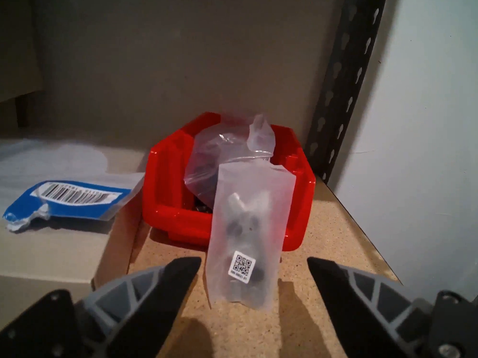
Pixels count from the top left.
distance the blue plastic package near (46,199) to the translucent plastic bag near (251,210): 109mm
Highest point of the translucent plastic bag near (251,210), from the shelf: 75mm
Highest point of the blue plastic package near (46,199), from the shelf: 60mm
